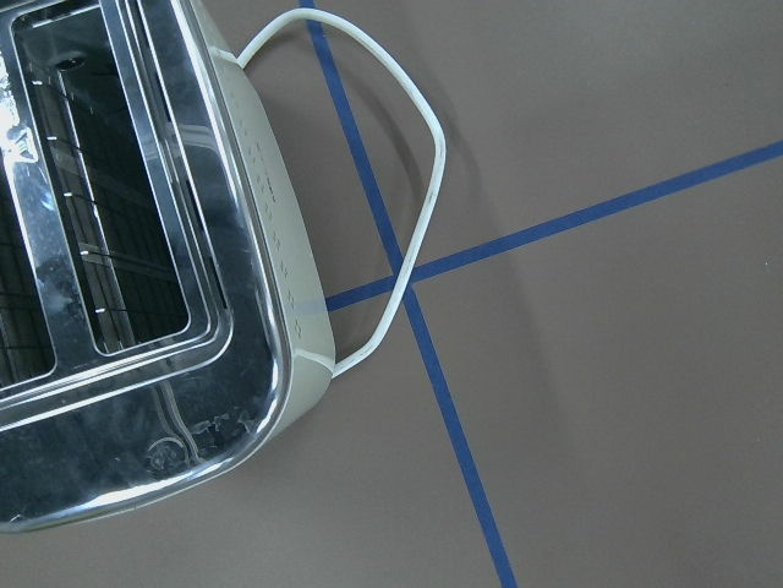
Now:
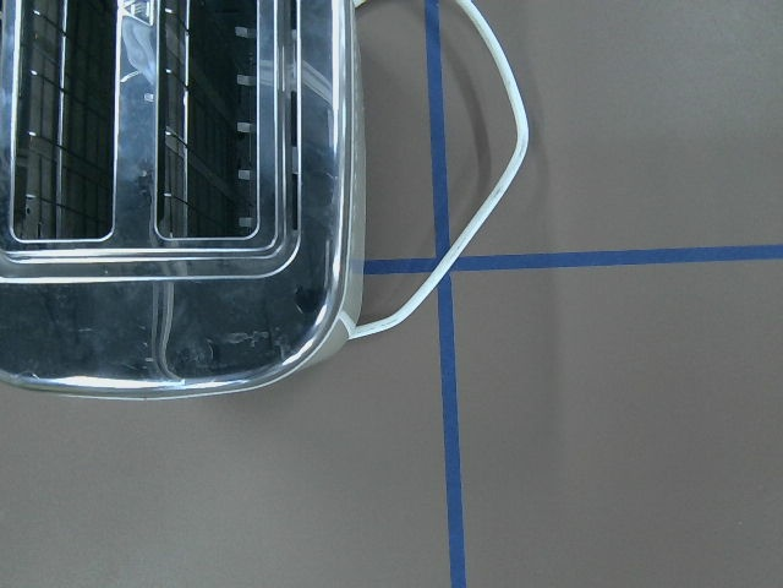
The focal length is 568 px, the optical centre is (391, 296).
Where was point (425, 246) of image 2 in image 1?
[380, 267]
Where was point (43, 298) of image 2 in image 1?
[11, 444]
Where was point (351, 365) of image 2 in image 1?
[344, 401]
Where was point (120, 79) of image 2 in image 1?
[23, 220]
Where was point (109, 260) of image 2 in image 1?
[62, 390]
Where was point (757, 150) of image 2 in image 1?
[668, 80]
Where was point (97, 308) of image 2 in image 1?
[63, 438]
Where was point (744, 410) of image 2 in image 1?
[730, 332]
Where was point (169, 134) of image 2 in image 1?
[86, 252]
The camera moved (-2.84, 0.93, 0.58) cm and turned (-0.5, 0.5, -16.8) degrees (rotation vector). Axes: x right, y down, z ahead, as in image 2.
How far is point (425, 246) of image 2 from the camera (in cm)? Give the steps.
Match in image 1: (380, 267)
Lens distortion: small
With the camera's turn undone = (380, 267) rotated by (0.5, -0.5, 16.8) degrees = (385, 259)
Parallax in x = 385 − 425 = -40 px
Pixels from centre = 385 − 391 = -6 px
Depth = (focal length × move right − pixels from centre × move ahead) ÷ parallax = (568 × (-2.84) − (-6) × 0.58) ÷ (-40) = (-1613.12 − (-3.48)) ÷ (-40) = -1609.64 ÷ (-40) = 40.2 cm
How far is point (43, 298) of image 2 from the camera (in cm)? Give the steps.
Match in image 1: (11, 444)
Lens distortion: small
With the camera's turn undone = (11, 444) rotated by (0.5, -0.5, 16.8) degrees = (-22, 322)
Parallax in x = -22 − 43 = -65 px
Pixels from centre = -22 − 391 = -413 px
Depth = (focal length × move right − pixels from centre × move ahead) ÷ parallax = (568 × (-2.84) − (-413) × 0.58) ÷ (-65) = (-1613.12 − (-239.54)) ÷ (-65) = -1373.58 ÷ (-65) = 21.1 cm
